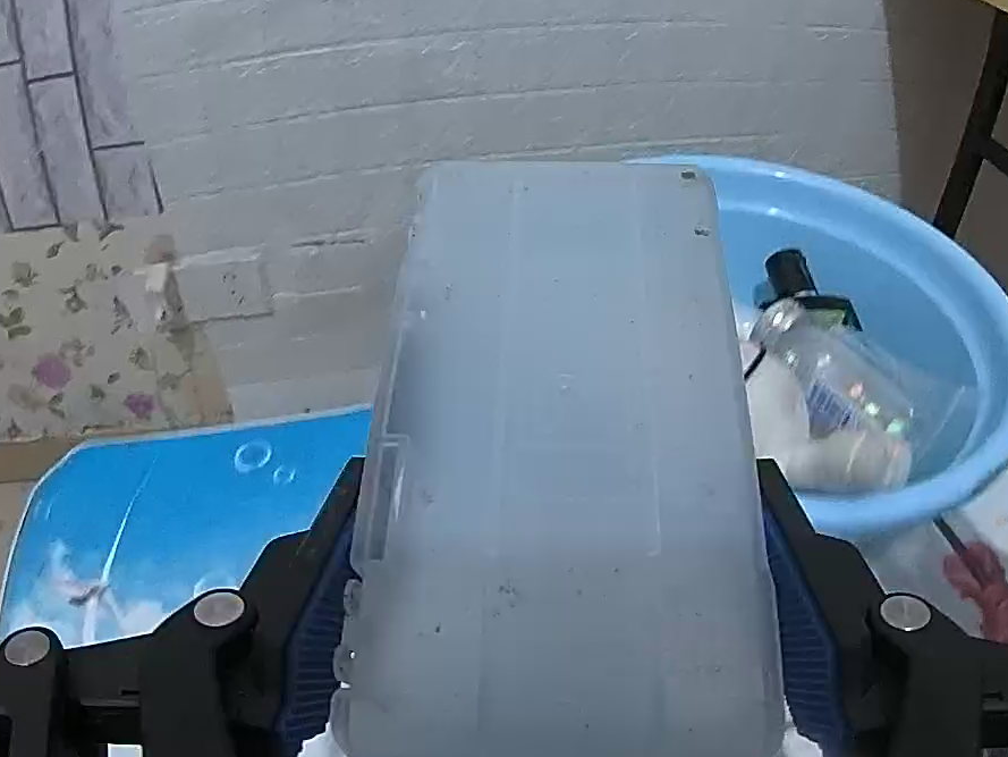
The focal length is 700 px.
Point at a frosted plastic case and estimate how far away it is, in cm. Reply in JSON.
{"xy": [561, 605], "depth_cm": 8.6}
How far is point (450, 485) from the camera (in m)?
0.095
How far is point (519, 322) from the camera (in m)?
0.113
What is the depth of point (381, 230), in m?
0.809
